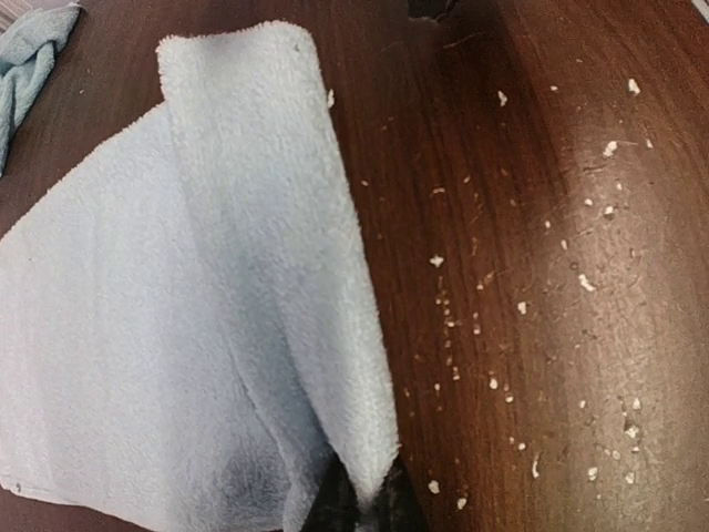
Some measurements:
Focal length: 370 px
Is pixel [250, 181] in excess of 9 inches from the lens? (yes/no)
No
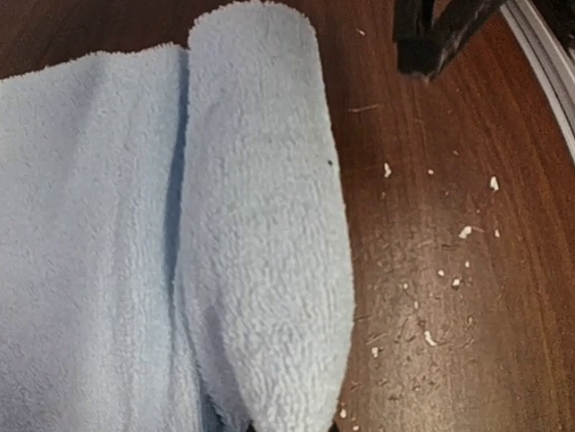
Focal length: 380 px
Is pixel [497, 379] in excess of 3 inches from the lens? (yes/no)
Yes
